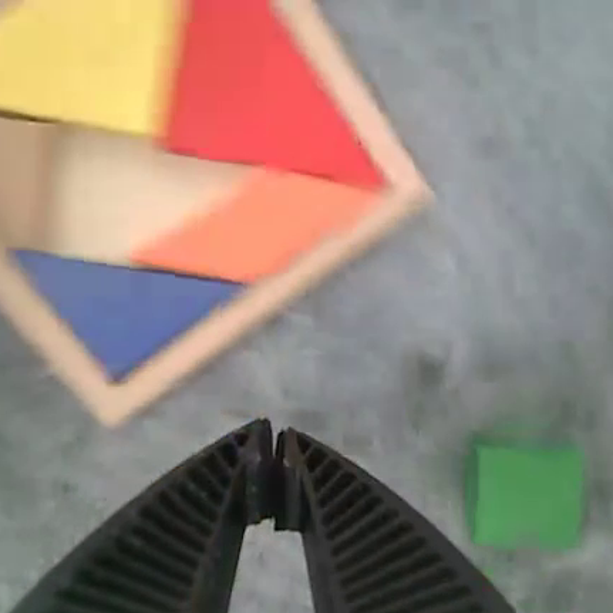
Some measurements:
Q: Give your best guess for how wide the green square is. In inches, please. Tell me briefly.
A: 1.6 inches or so.
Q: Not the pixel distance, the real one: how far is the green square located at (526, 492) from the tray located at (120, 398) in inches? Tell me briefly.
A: Best guess: 5.3 inches.
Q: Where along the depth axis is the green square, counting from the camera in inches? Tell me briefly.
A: Roughly 8.4 inches from the viewpoint.
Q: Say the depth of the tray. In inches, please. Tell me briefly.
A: About 7.8 inches.
